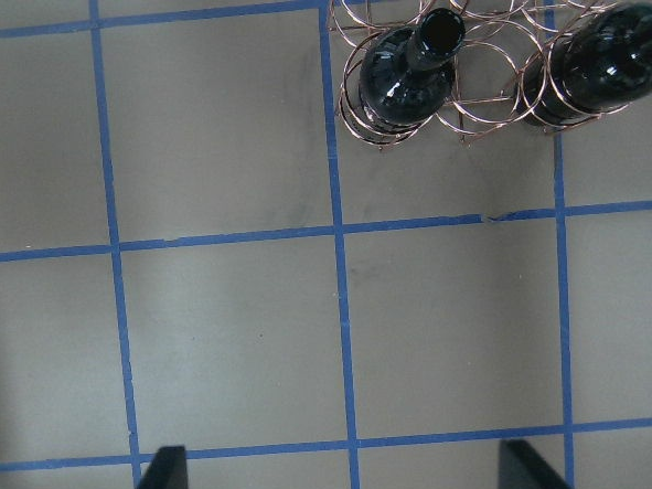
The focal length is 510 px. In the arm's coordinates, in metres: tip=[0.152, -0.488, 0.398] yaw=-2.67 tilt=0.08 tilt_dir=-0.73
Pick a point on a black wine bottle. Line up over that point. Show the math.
Black wine bottle: pixel (405, 83)
Going straight down, the gripper lands at: (324, 312)
Gap right in the picture ≈ 0.058 m
Gap up in the picture ≈ 0.182 m
Picture right, in the arm's axes = (cos(yaw), sin(yaw)) = (cos(-2.67), sin(-2.67)) = (-0.891, -0.454)
Picture up, in the arm's axes = (-sin(yaw), cos(yaw)) = (0.454, -0.891)
Move = gap right × picture right + gap up × picture up = 0.058 × (-0.891, -0.454) + 0.182 × (0.454, -0.891) = (0.031, -0.188) m
Target = tip + move = (0.152, -0.488) + (0.031, -0.188) = (0.183, -0.676) m
Length of the move = √(0.031² + (-0.188)²) = 0.191 m
Lined up before moving (within 0.02 m)? 0.191 ≥ 0.02, so no
